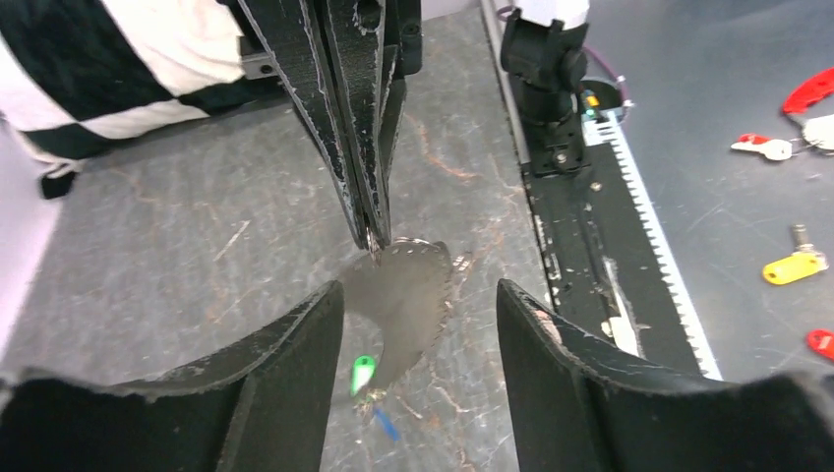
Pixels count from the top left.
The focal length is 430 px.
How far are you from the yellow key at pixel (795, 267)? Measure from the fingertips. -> approx 44.5 centimetres
